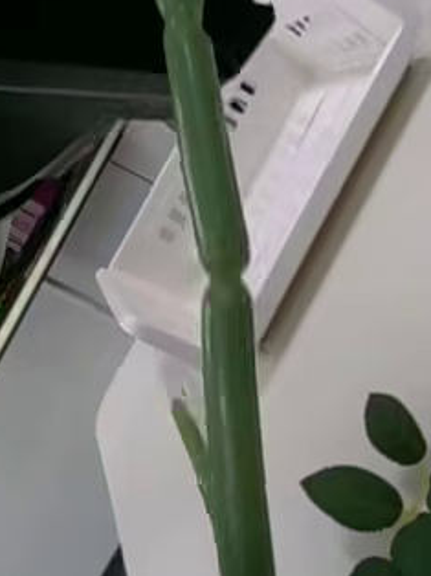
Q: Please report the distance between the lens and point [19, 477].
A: The camera is 97.1 inches from point [19, 477].
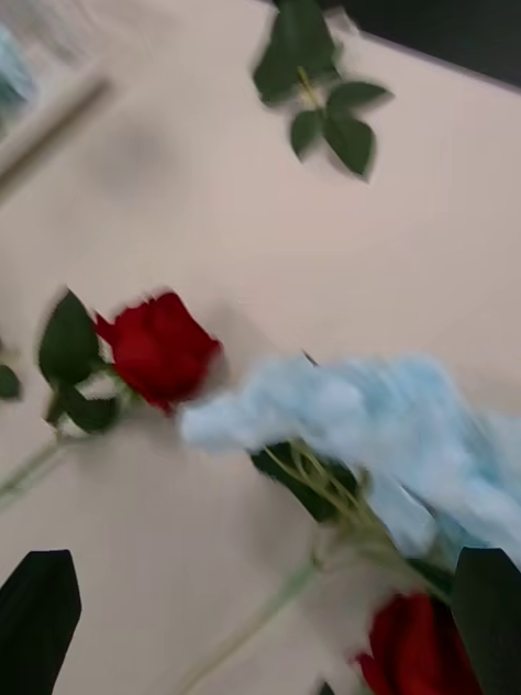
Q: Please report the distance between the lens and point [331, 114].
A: The camera is 14.8 inches from point [331, 114].
